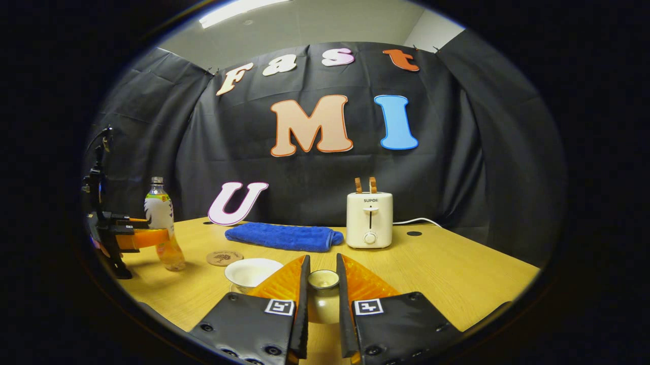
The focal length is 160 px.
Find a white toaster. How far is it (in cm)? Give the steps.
Location: (369, 219)
Edges: (346, 219), (392, 220)
Size in pixels = √((392 - 346)² + (220 - 219)²) = 46 px
Actual size ≈ 13.2 cm
Distance = focal length × actual size / size in pixels = 160 × 13.2 / 46 = 45.9 cm
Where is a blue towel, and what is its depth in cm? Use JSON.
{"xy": [285, 236], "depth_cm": 48.0}
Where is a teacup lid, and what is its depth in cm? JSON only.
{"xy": [323, 297], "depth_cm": 8.0}
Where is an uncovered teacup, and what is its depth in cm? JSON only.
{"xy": [252, 272], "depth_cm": 20.2}
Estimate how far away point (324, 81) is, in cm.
71.7
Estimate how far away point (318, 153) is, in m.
0.750
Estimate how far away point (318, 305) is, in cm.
7.3
